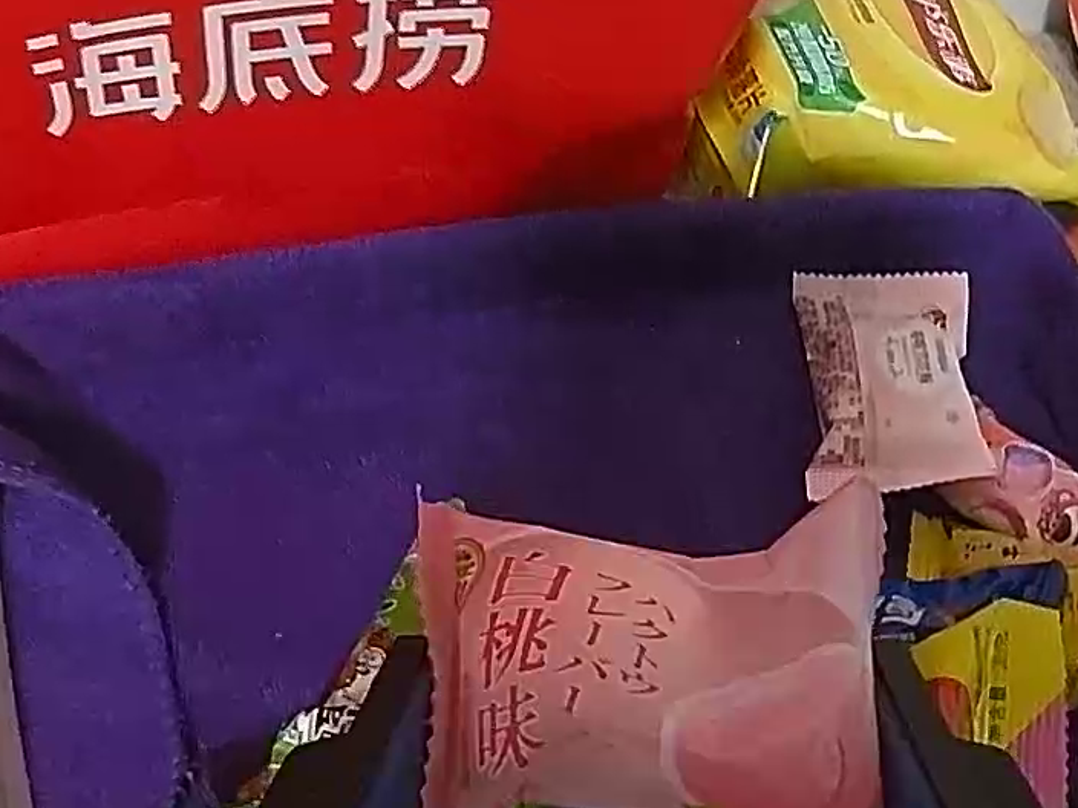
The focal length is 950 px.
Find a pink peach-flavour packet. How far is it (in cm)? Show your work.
Pixel: (605, 680)
Opposite edges: (432, 686), (872, 690)
Apparent size = √((872 - 432)² + (690 - 686)²) = 440 px
Actual size ≈ 5.0 cm
Depth = focal length · actual size / apparent size = 950 · 5.0 / 440 = 10.8 cm
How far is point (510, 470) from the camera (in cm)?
23.0
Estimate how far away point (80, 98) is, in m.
0.155
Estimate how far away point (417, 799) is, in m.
0.096
